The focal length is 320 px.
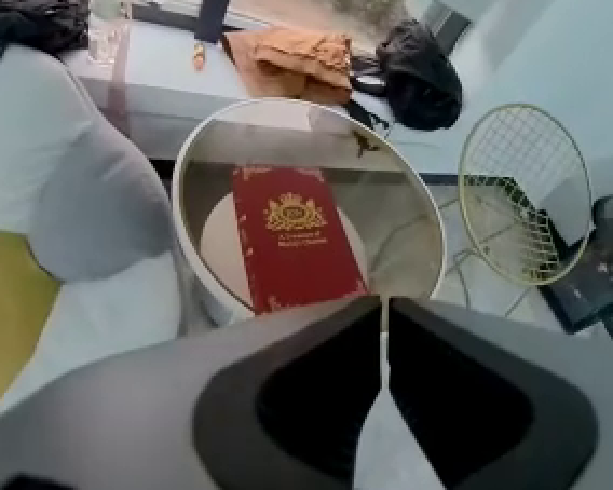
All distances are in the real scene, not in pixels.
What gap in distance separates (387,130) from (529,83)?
0.690 m

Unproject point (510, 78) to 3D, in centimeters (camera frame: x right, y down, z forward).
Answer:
(77.9, -61.3, 97.1)

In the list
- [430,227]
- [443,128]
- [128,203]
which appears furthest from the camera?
[443,128]

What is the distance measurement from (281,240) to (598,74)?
1.590 meters

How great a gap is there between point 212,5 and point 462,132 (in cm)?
104.7

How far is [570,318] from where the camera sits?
1338 millimetres

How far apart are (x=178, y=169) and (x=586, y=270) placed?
167.8 cm

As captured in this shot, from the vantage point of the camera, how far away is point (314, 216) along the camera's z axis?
57.7 cm

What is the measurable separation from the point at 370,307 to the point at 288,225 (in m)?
0.452

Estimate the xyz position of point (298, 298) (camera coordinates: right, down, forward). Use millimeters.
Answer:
(-12, 79, 498)

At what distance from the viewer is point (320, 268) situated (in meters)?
0.534

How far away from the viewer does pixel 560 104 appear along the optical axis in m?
1.138

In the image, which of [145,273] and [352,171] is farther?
[352,171]

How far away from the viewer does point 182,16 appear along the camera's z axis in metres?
0.826

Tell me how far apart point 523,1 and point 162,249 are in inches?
52.78

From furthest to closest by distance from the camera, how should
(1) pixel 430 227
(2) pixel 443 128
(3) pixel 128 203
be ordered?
(2) pixel 443 128 → (1) pixel 430 227 → (3) pixel 128 203

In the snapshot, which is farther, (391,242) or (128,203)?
(391,242)

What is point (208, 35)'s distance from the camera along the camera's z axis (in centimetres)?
85.5

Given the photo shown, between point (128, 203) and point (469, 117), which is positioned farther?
point (469, 117)

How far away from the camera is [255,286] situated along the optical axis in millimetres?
493

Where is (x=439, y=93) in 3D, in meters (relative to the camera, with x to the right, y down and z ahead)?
(0.431, -0.489, 0.927)

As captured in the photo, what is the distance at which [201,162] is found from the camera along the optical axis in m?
0.650

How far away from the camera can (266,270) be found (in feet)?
1.652
